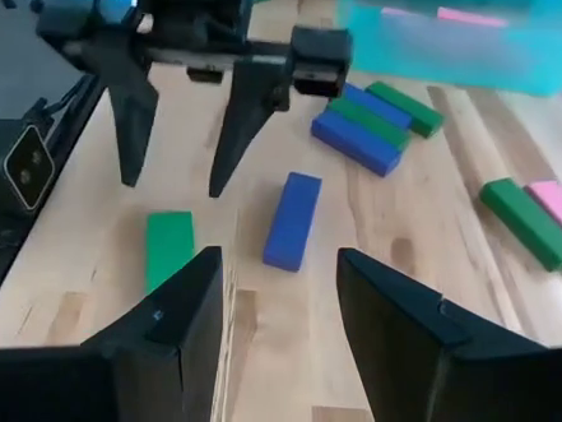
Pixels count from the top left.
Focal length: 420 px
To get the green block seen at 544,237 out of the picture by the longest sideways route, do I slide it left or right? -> Left.
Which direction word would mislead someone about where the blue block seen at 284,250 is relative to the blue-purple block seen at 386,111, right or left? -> Right.
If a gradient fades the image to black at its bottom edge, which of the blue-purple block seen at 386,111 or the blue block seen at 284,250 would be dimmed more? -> The blue block.
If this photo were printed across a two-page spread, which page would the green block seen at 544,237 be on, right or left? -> Right.
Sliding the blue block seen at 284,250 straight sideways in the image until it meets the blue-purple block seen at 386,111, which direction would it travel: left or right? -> Right.
